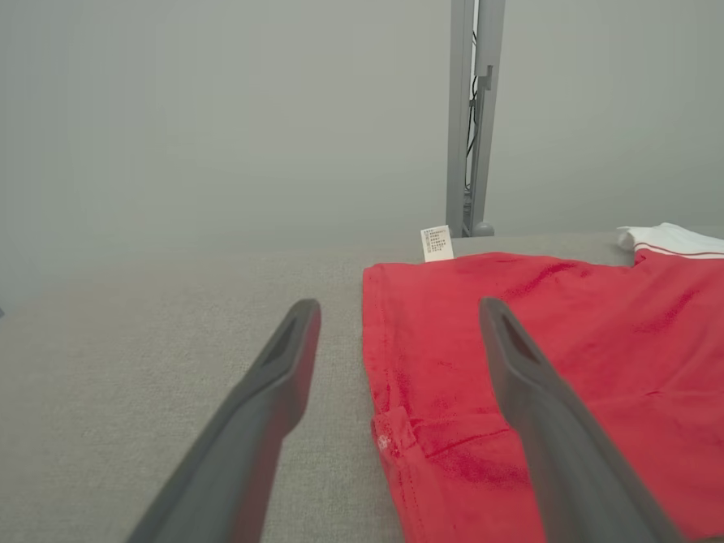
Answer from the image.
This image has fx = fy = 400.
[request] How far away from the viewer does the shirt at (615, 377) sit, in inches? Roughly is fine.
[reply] Approximately 9 in.
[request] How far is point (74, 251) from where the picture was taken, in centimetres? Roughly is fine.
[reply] About 82 cm from the camera.
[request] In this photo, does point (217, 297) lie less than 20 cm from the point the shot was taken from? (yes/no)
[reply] no
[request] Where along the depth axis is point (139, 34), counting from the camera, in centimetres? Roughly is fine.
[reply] It's 60 cm away.
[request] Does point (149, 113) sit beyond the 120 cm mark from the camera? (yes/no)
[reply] no
